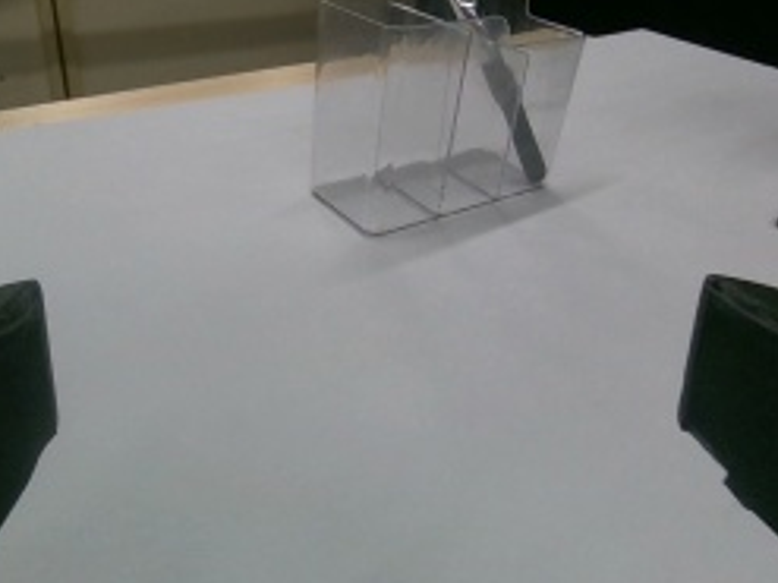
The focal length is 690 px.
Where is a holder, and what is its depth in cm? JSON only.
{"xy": [445, 89], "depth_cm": 30.5}
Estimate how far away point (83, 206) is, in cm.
34.6
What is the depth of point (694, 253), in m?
0.332
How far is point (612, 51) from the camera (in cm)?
62.0
